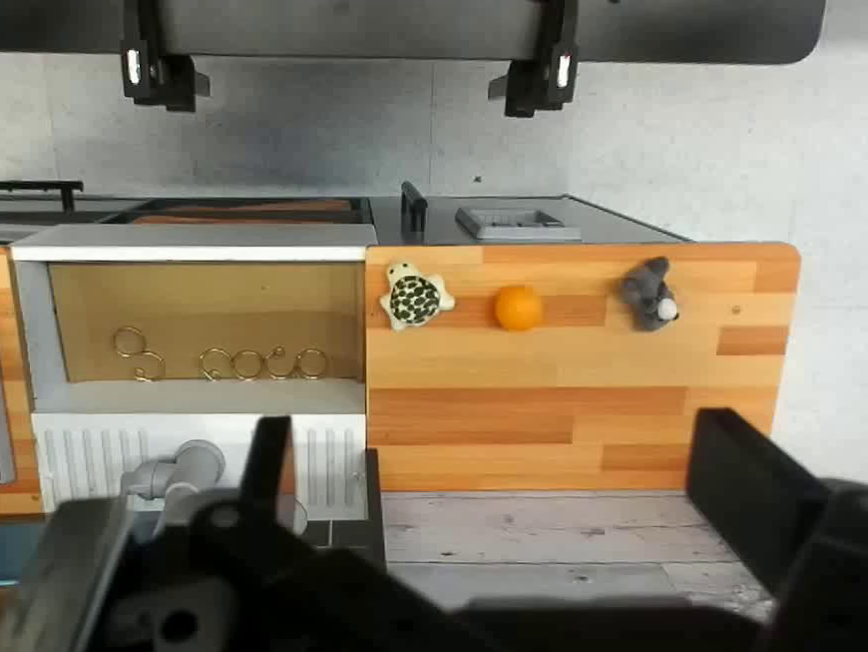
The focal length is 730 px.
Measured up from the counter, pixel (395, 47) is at 11.7 centimetres.
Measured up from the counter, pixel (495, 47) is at 11.5 centimetres.
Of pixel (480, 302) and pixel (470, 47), pixel (480, 302) is lower.
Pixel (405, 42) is 11.7 centimetres above the counter.
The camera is 66.6 centimetres above the counter.
